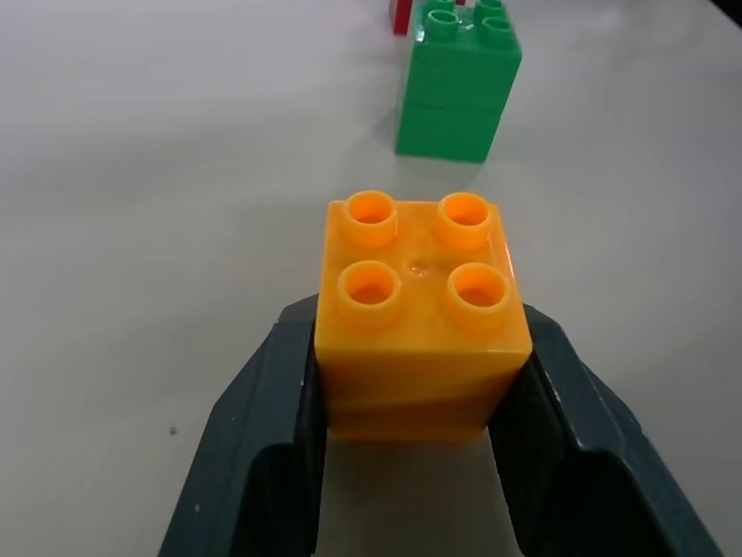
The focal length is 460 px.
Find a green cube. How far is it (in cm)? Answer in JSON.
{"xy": [458, 80], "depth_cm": 13.8}
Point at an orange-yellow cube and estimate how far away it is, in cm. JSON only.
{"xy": [420, 319], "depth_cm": 7.0}
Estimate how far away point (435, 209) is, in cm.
8.8
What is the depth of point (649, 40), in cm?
23.3
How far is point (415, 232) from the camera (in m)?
0.083
